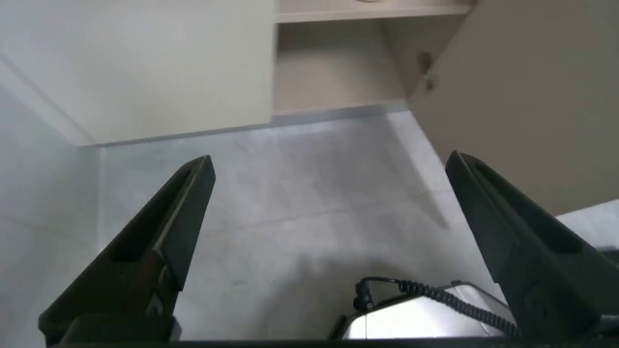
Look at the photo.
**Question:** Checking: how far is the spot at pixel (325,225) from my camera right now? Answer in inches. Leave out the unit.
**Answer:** 32

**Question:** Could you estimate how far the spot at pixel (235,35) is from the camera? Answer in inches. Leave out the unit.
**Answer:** 20

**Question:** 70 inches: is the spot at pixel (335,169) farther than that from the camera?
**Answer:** no

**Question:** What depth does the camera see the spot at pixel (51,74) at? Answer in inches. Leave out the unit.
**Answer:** 19

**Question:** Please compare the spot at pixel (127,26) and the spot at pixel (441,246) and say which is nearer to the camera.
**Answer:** spot at pixel (127,26)

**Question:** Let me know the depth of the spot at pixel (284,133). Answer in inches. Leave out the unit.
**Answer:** 35

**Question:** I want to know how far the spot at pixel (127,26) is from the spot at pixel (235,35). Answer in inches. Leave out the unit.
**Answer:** 6

